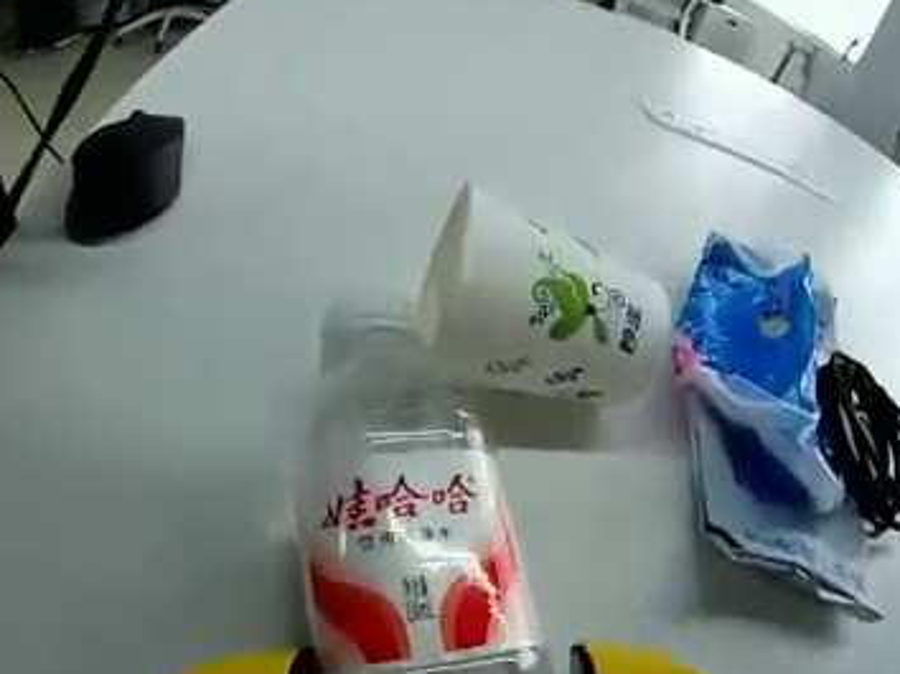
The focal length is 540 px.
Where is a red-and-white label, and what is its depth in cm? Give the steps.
Position in the image: (408, 535)
Edge pixels: (306, 575), (511, 538)
Size in the image = sqrt((511 - 306)^2 + (575 - 538)^2) = 208 px
Physical size ≈ 4.6 cm
Distance = focal length * physical size / size in the image = 540 * 4.6 / 208 = 11.9 cm
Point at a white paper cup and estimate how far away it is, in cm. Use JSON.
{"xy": [525, 311], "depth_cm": 16.0}
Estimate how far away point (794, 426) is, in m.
0.172
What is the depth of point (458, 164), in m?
0.296
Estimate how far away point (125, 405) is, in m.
0.170
